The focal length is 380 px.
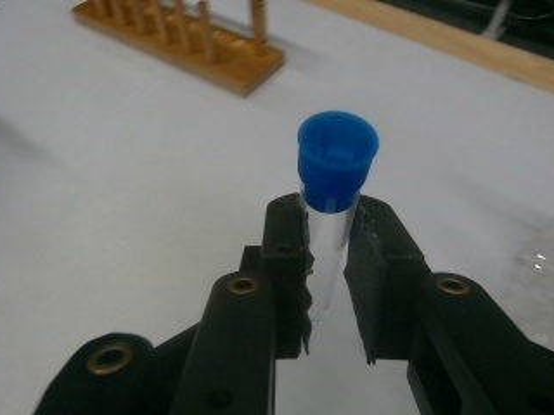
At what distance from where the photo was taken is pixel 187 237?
0.261m

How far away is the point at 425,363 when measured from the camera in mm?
71

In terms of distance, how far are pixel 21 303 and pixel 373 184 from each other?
9.87 inches

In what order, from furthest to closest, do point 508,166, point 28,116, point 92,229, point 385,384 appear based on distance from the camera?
1. point 28,116
2. point 508,166
3. point 92,229
4. point 385,384

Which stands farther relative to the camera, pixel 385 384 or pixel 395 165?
pixel 395 165

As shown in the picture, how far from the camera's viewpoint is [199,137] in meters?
0.319

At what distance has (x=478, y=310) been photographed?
6.4 centimetres

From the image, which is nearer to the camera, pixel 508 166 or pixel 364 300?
pixel 364 300

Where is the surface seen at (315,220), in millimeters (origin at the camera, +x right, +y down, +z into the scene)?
(9, 3, 85)

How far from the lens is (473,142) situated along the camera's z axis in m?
0.314

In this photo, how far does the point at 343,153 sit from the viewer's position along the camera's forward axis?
0.240 ft

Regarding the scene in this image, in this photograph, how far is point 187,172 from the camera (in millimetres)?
297

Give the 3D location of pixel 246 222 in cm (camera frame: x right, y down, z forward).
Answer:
(-2.1, 1.0, 26.9)

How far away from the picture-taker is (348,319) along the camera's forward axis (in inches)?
8.92

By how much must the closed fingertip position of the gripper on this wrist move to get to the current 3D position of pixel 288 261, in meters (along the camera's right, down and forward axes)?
(-0.010, 0.003, -0.035)

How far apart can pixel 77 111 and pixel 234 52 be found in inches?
6.07

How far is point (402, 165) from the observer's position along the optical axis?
0.299 metres

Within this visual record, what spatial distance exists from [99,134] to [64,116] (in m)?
0.043

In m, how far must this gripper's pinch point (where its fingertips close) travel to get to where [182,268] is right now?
0.158

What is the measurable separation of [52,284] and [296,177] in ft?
0.596

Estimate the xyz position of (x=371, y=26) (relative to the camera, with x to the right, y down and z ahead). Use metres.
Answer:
(0.107, -0.205, 0.422)

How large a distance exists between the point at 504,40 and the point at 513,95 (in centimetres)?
146.7

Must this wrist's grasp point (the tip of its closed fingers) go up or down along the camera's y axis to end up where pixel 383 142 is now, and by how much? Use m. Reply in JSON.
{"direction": "up", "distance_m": 0.063}

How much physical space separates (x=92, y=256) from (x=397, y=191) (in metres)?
0.222

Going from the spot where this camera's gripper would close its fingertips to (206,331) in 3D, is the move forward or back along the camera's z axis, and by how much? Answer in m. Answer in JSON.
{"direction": "back", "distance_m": 0.051}

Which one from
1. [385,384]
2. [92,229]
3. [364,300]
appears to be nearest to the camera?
[364,300]

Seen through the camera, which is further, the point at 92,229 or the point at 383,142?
the point at 383,142
